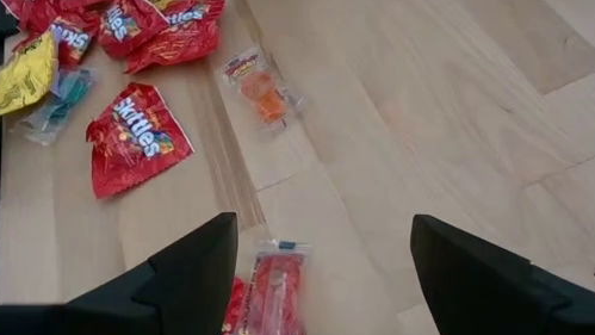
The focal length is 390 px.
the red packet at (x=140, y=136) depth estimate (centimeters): 26.9
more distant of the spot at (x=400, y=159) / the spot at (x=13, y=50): spot at (x=13, y=50)
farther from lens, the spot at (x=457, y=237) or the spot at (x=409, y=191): spot at (x=409, y=191)
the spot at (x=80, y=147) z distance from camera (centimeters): 28.9
